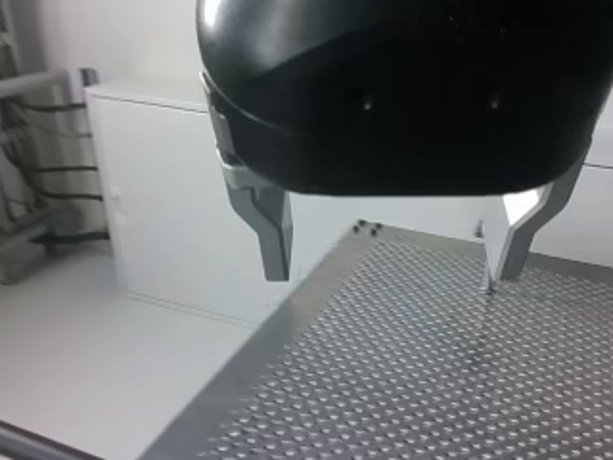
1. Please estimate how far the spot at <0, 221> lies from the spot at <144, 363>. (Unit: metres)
0.83
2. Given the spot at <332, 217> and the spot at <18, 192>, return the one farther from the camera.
spot at <18, 192>
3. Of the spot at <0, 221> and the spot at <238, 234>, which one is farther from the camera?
spot at <0, 221>
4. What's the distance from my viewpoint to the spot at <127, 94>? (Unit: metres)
1.76
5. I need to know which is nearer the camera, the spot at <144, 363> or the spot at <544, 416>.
spot at <544, 416>
